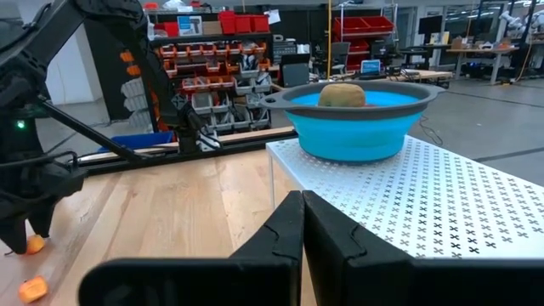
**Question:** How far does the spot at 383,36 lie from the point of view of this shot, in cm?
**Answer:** 473.7

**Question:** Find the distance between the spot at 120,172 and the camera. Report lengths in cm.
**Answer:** 70.5

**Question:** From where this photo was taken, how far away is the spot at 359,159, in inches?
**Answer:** 13.0

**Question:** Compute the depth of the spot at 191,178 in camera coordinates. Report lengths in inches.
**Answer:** 25.5

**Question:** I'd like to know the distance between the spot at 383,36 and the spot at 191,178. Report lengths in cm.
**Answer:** 505.8

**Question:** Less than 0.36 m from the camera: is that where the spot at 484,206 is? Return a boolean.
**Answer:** True

